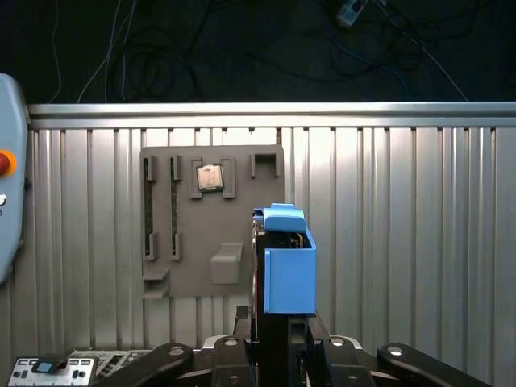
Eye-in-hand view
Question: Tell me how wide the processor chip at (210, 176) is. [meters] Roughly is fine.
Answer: 0.03 meters

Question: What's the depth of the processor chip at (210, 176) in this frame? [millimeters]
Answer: 448 millimeters

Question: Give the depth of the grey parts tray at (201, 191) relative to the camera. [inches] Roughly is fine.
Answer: 18 inches

